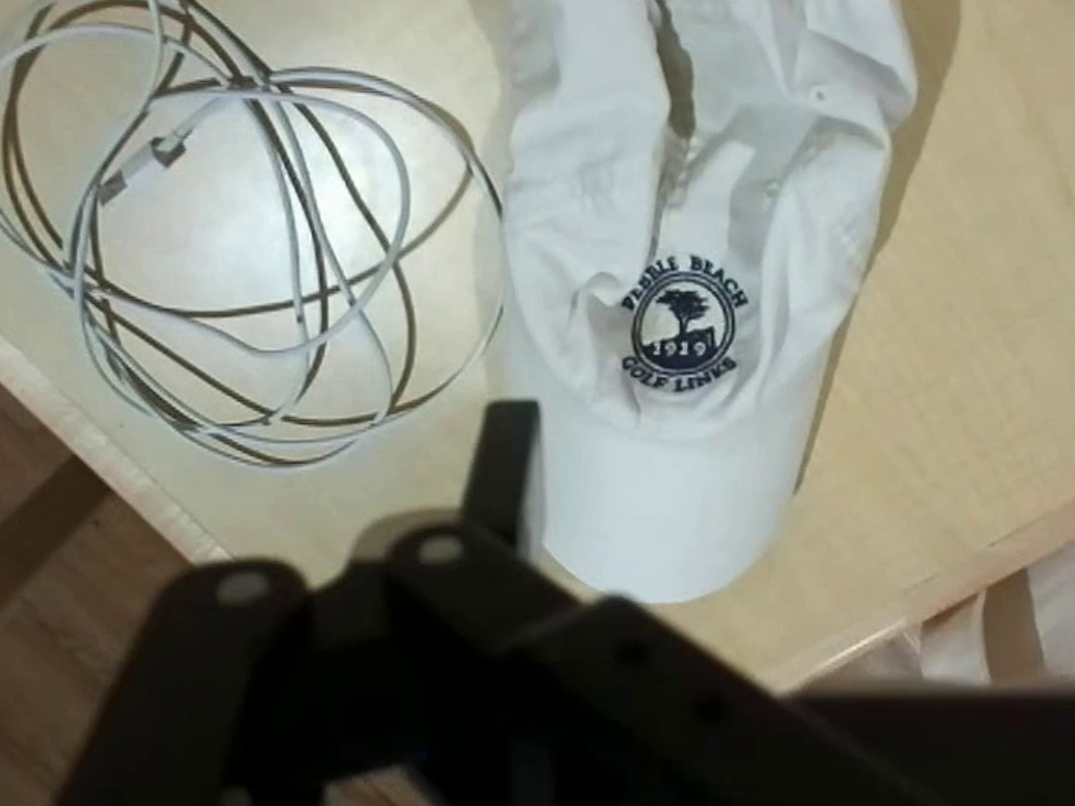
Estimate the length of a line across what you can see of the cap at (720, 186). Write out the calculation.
True span ≈ 12.2 cm
Edges: (509, 197), (884, 178)
Span in pixels = √((884 - 509)² + (197 - 178)²) = 375 px
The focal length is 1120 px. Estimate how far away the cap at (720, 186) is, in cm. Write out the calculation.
Distance from the camera = focal length × true span / span in pixels = 1120 × 12.2 / 375 = 36.4 cm
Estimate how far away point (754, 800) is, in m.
0.074
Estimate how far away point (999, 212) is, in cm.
38.6
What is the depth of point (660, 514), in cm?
39.8
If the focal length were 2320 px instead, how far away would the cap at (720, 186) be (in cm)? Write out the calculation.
Distance from the camera = focal length × true span / span in pixels = 2320 × 12.2 / 375 = 75.5 cm
